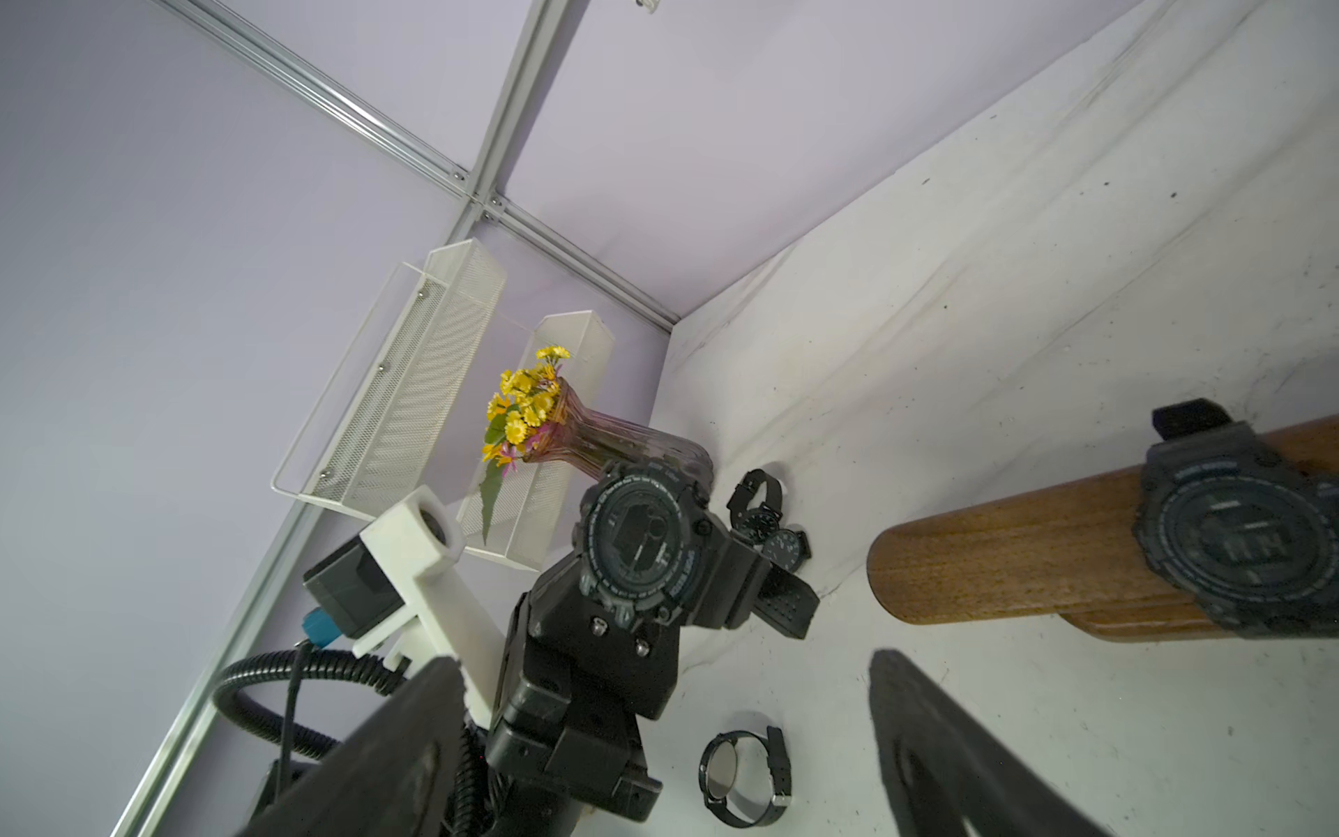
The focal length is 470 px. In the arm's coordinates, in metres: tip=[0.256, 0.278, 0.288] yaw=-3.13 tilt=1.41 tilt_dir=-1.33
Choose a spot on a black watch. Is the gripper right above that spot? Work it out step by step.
Black watch: pixel (718, 762)
Spot straight below the gripper: (1182, 826)
Error right in the picture ≈ -0.273 m
Error up in the picture ≈ 0.065 m
Picture right, in the arm's axes = (cos(yaw), sin(yaw)) = (cos(-3.13), sin(-3.13)) = (-1.000, -0.012)
Picture up, in the arm's axes = (-sin(yaw), cos(yaw)) = (0.012, -1.000)
Move = error right · picture right + error up · picture up = -0.273 · (-1.000, -0.012) + 0.065 · (0.012, -1.000) = (0.274, -0.062) m
New position = tip + move = (0.256, 0.278) + (0.274, -0.062) = (0.530, 0.216) m
Length of the move = √(0.274² + (-0.062)²) = 0.281 m
Lined up (within 0.02 m)? 0.281 ≥ 0.02, so no
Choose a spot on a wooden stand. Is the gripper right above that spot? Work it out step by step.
Wooden stand: pixel (1043, 550)
Spot straight below the gripper: (1182, 826)
Error right in the picture ≈ 0.030 m (as if seen from straight overhead; perspective puts the point's pixel left of the landing spot)
Error up in the picture ≈ 0.078 m
Picture right, in the arm's axes = (cos(yaw), sin(yaw)) = (cos(-3.13), sin(-3.13)) = (-1.000, -0.012)
Picture up, in the arm's axes = (-sin(yaw), cos(yaw)) = (0.012, -1.000)
Move = error right · picture right + error up · picture up = 0.030 · (-1.000, -0.012) + 0.078 · (0.012, -1.000) = (-0.029, -0.078) m
New position = tip + move = (0.256, 0.278) + (-0.029, -0.078) = (0.227, 0.200) m
Length of the move = √((-0.029)² + (-0.078)²) = 0.083 m
Lined up (within 0.02 m)? 0.083 ≥ 0.02, so no
